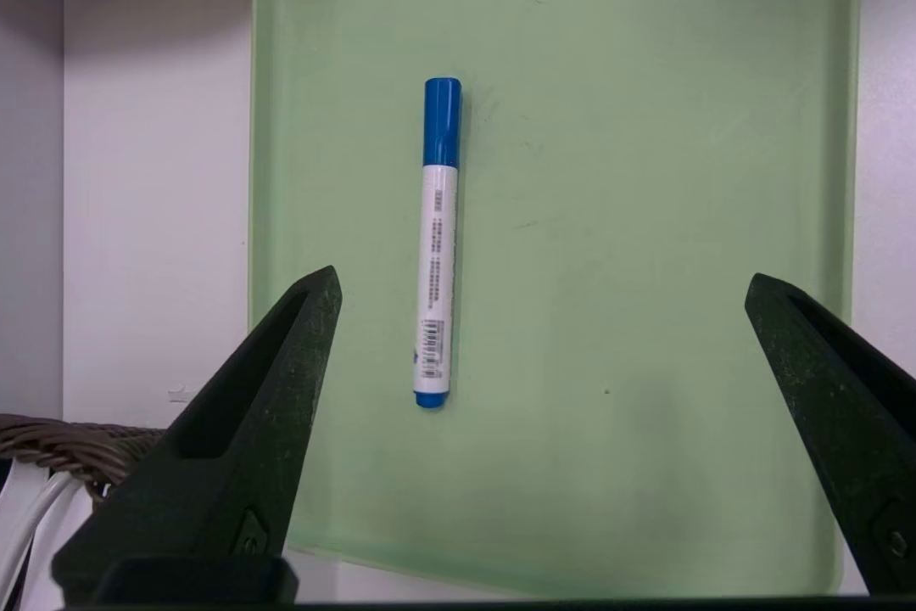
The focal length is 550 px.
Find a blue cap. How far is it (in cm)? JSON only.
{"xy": [442, 87], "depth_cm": 23.5}
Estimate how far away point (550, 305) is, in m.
0.235
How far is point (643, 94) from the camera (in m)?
0.223
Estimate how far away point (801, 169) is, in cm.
20.4
